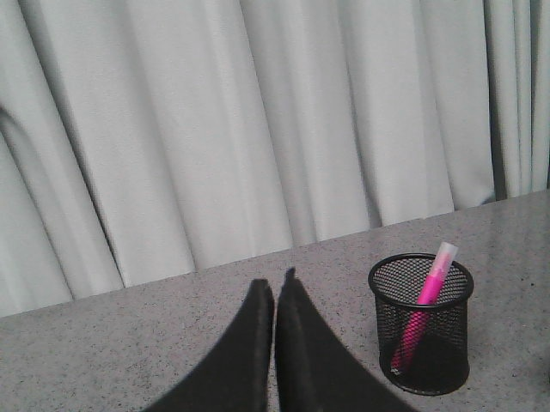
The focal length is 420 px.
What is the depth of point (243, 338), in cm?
8.1
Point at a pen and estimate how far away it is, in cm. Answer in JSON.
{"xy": [427, 293], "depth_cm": 39.0}
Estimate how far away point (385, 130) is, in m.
0.664
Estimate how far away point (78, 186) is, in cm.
57.3
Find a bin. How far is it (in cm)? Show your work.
Pixel: (447, 361)
Edge pixels: (420, 253), (420, 394)
Apparent span = 394 - 253 = 141 px
True span ≈ 12.6 cm
Distance from the camera = focal length * true span / apparent span = 420 * 12.6 / 141 = 37.5 cm
